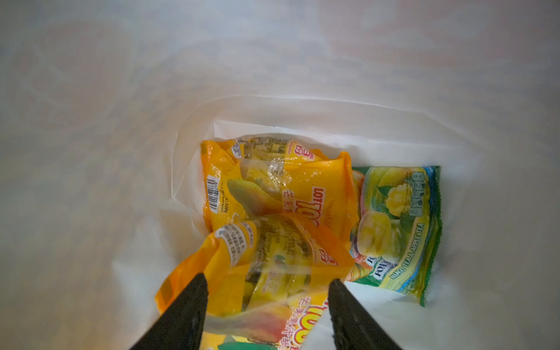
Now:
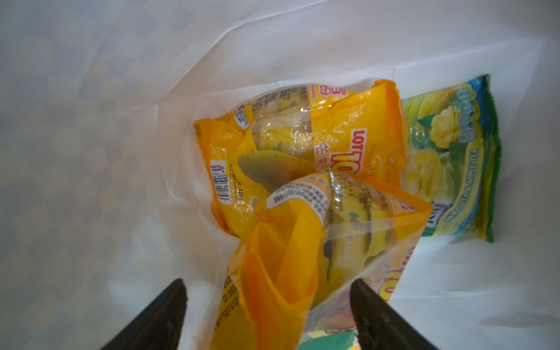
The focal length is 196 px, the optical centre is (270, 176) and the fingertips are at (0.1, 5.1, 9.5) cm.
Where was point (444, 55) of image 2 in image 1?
[406, 143]
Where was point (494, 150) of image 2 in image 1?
[437, 229]
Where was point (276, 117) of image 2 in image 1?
[258, 160]
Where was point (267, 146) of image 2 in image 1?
[250, 178]
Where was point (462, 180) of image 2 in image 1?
[407, 246]
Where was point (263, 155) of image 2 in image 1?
[246, 184]
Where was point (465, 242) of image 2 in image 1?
[405, 302]
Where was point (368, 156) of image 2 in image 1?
[327, 208]
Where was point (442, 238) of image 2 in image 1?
[387, 293]
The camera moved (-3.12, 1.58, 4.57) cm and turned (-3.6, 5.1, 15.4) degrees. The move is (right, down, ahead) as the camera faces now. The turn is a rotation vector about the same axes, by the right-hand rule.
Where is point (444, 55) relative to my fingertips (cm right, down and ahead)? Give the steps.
Same point in image 1: (406, 143)
Lens distortion: small
Corrected for the turn = (406, 143) rotated by (3.6, -5.1, -15.4) degrees = (369, 101)
Shift in x = 369 − 444 = -75 px
Pixels from centre = 369 − 270 = 99 px
Depth = (focal length × move right − pixels from centre × move ahead) ÷ shift = (196 × (-3.12) − 99 × 4.57) ÷ (-75) = (-611.52 − 452.43) ÷ (-75) = -1063.95 ÷ (-75) = 14.2 cm
Right of the camera ≈ 12.7 cm
Down from the camera ≈ -8.2 cm
From the fingertips = (right, down, depth) − fingertips = (12.7, -8.2, 14.2) − (0.1, 5.1, 9.5) = (12.6, -13.3, 4.7) cm
Would closing now pinch that exact spot? no
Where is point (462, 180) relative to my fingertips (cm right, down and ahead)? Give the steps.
Same point in image 1: (407, 246)
Lens distortion: small
Corrected for the turn = (407, 246) rotated by (3.6, -5.1, -15.4) degrees = (392, 195)
Shift in x = 392 − 462 = -70 px
Pixels from centre = 392 − 270 = 122 px
Depth = (focal length × move right − pixels from centre × move ahead) ÷ shift = (196 × (-3.12) − 122 × 4.57) ÷ (-70) = (-611.52 − 557.54) ÷ (-70) = -1169.06 ÷ (-70) = 16.7 cm
Right of the camera = (x − centre x) × depth ÷ focal length = (462 − 270) × 16.7 ÷ 196 = 16.4 cm
Down from the camera = (y − centre y) × depth ÷ focal length = (180 − 176) × 16.7 ÷ 196 = 0.3 cm
From the fingertips = (right, down, depth) − fingertips = (16.4, 0.3, 16.7) − (0.1, 5.1, 9.5) = (16.3, -4.8, 7.2) cm
Would closing now pinch that exact spot? no
